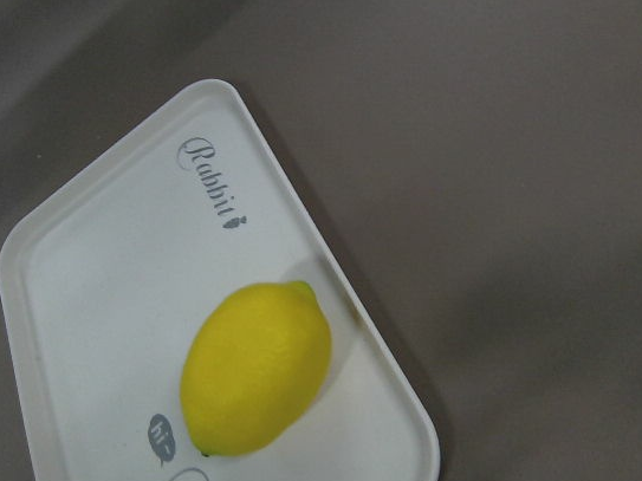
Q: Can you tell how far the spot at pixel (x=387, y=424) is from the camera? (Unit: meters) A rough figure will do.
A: 0.26 m, roughly.
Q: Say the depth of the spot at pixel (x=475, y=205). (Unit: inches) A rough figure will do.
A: Looks like 11 in.
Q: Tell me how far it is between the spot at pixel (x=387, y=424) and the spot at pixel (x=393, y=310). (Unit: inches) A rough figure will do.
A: Approximately 2 in.
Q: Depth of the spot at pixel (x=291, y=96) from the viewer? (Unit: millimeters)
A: 360 mm from the camera.
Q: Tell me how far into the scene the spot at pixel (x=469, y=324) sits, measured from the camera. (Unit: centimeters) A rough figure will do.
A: That's 26 cm.
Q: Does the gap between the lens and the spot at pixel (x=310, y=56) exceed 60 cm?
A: no
